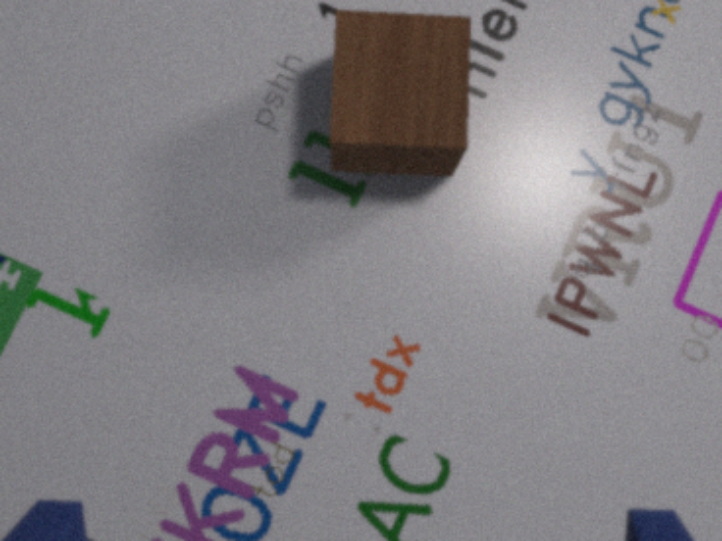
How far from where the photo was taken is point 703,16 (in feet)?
1.070

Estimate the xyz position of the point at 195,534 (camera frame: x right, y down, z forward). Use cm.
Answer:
(-4.9, 7.8, 30.4)

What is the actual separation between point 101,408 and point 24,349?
29mm

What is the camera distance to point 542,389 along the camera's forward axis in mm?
311

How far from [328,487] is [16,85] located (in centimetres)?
15.6

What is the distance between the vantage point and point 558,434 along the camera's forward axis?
0.309m

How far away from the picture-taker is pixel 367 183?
317mm

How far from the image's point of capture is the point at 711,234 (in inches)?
12.51

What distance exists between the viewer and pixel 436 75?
28.3cm

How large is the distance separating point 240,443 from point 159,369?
0.108 ft

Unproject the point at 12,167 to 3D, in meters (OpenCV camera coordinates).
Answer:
(-0.106, -0.032, 0.315)

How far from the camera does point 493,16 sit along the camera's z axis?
12.77 inches

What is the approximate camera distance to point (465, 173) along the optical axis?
31.8 centimetres

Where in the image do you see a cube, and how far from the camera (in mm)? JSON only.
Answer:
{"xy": [399, 93], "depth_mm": 282}
